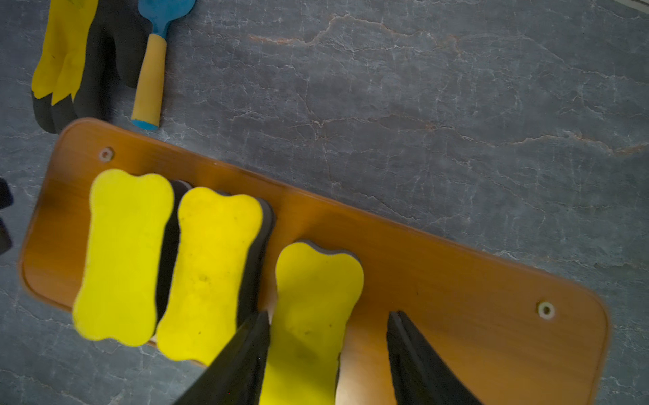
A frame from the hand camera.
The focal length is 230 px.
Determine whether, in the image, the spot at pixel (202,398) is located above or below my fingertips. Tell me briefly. In the image, the spot at pixel (202,398) is below the fingertips.
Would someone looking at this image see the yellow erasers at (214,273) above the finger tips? Yes.
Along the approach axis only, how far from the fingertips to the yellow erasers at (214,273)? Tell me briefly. Estimated 11 mm.
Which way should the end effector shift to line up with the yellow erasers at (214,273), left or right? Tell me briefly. From what I can see, left.
